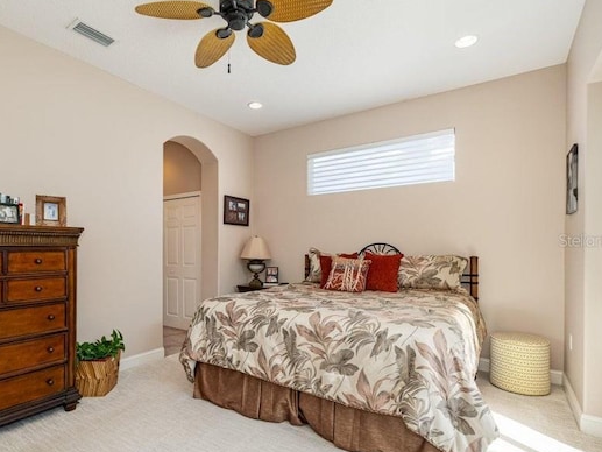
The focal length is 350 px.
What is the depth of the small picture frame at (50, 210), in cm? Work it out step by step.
Opposite edges: (51, 195), (51, 226)
Real span: about 23.1 cm
Span in the image = 226 - 195 = 31 px
Distance = focal length * real span / span in the image = 350 * 23.1 / 31 = 260.8 cm
